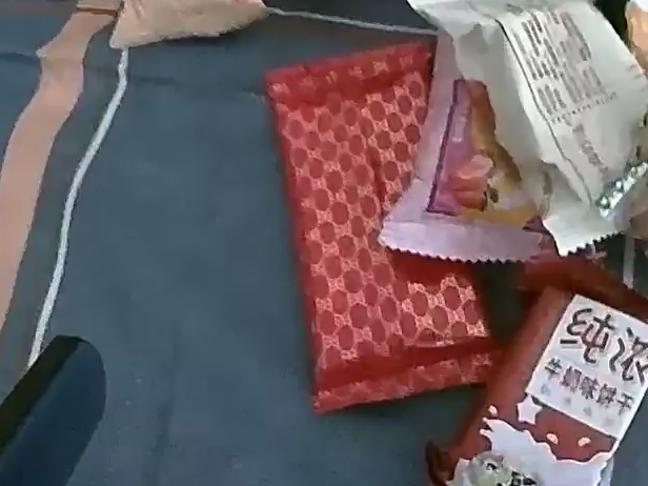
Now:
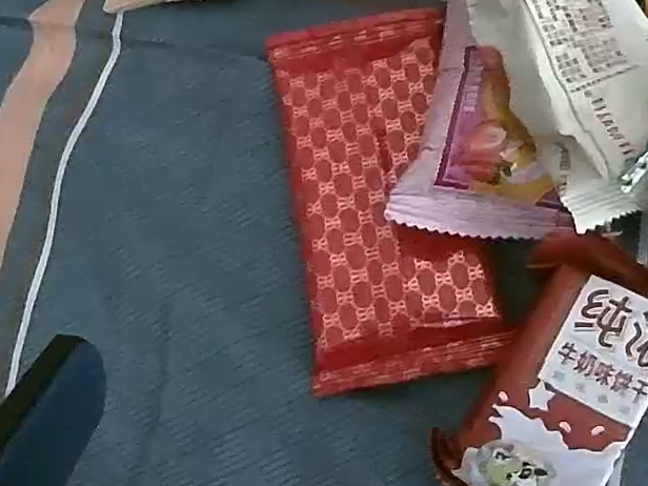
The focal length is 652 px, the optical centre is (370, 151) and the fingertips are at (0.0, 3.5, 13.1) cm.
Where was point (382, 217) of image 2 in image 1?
[376, 243]
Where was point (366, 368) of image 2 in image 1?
[363, 386]
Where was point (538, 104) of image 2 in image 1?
[521, 134]
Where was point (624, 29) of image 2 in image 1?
[603, 61]
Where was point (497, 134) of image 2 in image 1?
[484, 163]
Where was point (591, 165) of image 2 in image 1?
[572, 191]
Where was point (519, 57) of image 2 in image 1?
[503, 90]
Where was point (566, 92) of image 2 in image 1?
[547, 122]
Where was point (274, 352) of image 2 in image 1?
[275, 373]
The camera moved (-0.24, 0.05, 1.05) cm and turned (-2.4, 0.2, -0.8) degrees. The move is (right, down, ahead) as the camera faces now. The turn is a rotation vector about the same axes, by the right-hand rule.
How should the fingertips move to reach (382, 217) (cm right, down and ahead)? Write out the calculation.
Same point in image 1: (376, 243)
Lens distortion: small
With the camera's turn undone = (376, 243) rotated by (2.4, -0.2, 0.8) degrees = (373, 215)
Disparity in x = 373 - 382 = -9 px, too small to triangulate
Estimated depth ≈ 18.9 cm
Right of the camera = (x - centre x) · depth / focal length = (382 - 370) · 18.9 / 652 = 0.3 cm
Down from the camera = (y - centre y) · depth / focal length = (217 - 151) · 18.9 / 652 = 1.9 cm
Offset = (right, down, depth) - fingertips = (0.3, 1.9, 18.9) - (0.0, 3.5, 13.1) = (0.3, -1.6, 5.8) cm
Is that point where the fingertips would close? no
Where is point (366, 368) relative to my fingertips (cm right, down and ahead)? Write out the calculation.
Same point in image 1: (363, 386)
Lens distortion: too large to triangulate
Estimated depth ≈ 17.5 cm
Right of the camera ≈ -0.1 cm
Down from the camera ≈ 6.1 cm
Offset = (right, down, depth) - fingertips = (-0.1, 6.1, 17.5) - (0.0, 3.5, 13.1) = (-0.1, 2.6, 4.4) cm
Is that point where the fingertips would close? no
